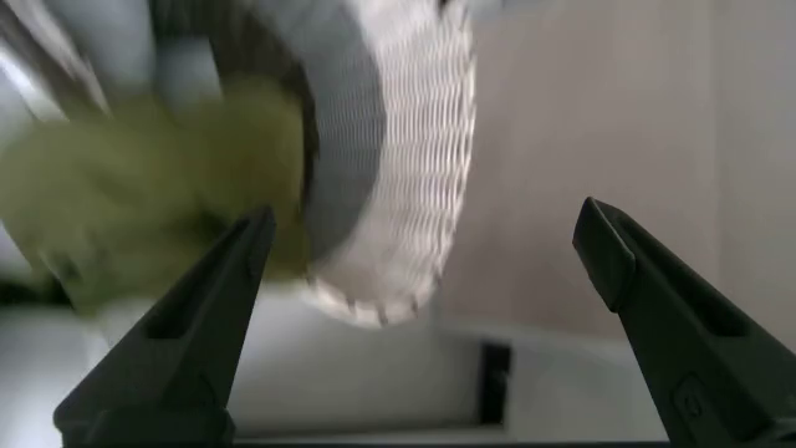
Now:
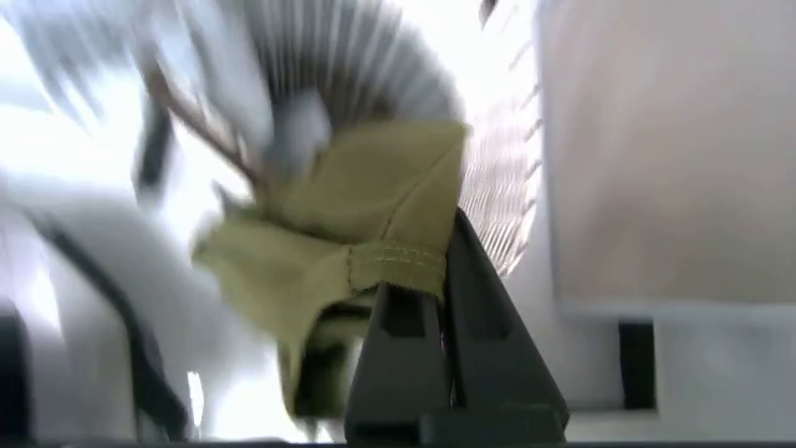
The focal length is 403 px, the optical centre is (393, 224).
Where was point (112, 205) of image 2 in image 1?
out of view
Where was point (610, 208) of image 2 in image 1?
[498, 235]
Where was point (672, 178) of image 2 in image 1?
[556, 218]
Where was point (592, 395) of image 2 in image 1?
[449, 411]
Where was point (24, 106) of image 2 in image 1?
out of view
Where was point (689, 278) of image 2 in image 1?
[556, 312]
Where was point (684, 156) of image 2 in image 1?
[570, 200]
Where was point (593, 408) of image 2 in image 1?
[449, 425]
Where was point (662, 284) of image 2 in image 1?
[532, 315]
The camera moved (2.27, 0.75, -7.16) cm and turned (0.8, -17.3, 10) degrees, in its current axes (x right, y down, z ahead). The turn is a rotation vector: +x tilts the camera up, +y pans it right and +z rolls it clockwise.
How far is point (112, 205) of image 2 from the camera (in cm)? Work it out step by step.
Match in image 1: out of view, so can't triangulate
Depth ≈ 67.9 cm
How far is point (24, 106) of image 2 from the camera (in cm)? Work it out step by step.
Match in image 1: out of view, so can't triangulate
Depth ≈ 65.2 cm
